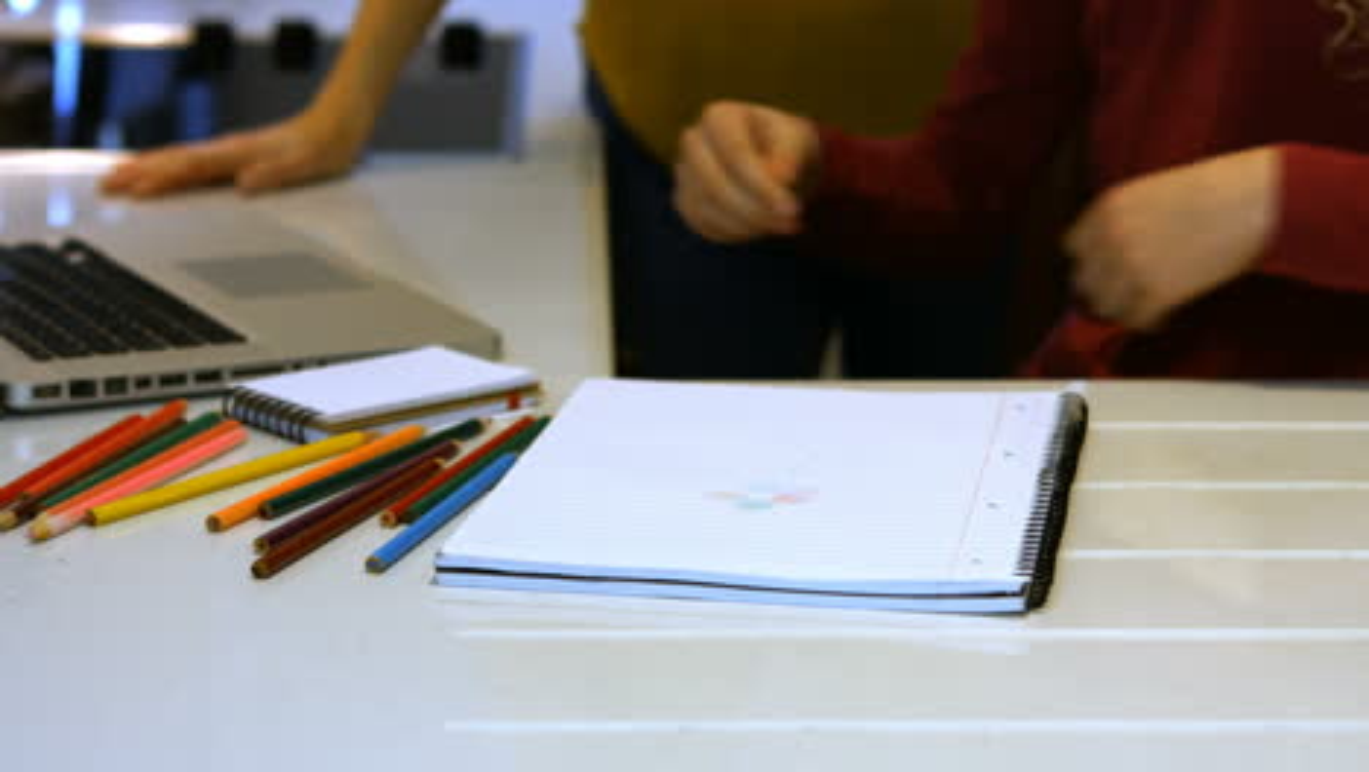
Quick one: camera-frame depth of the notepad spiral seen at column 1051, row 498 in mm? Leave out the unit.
975

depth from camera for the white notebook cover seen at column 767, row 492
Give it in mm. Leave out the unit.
981

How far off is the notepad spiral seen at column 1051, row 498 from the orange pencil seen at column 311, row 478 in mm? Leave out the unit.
280

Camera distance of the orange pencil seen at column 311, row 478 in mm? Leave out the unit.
1008

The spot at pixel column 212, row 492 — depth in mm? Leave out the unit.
1009

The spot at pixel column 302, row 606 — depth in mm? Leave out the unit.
906

